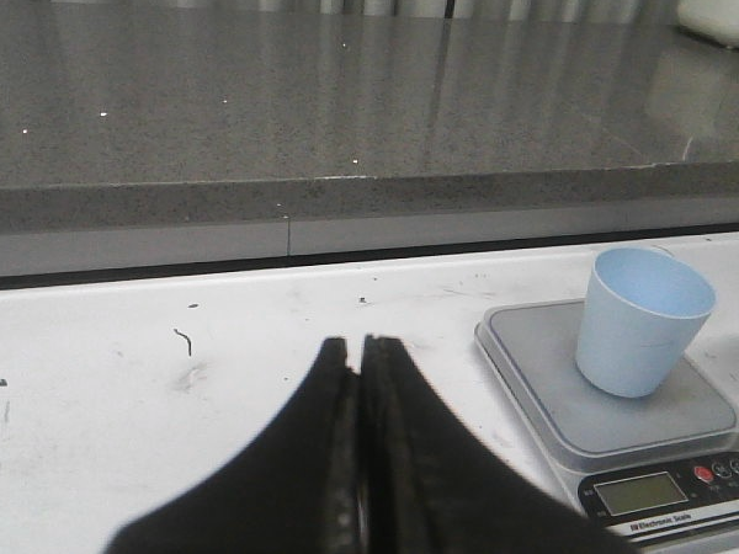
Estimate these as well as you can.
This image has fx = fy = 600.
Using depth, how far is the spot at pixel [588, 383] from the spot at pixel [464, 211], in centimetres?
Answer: 22.2 cm.
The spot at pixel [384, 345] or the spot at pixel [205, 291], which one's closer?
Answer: The spot at pixel [384, 345].
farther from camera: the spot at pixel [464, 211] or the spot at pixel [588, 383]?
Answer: The spot at pixel [464, 211].
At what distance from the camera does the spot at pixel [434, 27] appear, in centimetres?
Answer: 102.7 cm.
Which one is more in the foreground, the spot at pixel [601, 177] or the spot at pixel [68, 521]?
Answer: The spot at pixel [68, 521].
